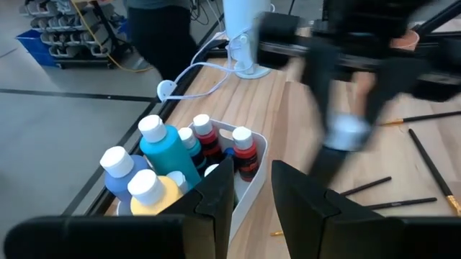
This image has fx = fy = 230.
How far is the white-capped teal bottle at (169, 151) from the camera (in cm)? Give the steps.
Physical span: about 4.4 cm
Endpoints: (150, 161), (183, 145)
Span in the image = sqrt((183 - 150)^2 + (161 - 145)^2) = 37 px
Distance from the camera = focal length * physical span / span in the image = 230 * 4.4 / 37 = 27.4 cm
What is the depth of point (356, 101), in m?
0.408
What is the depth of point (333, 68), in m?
0.194
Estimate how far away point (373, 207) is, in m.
0.320
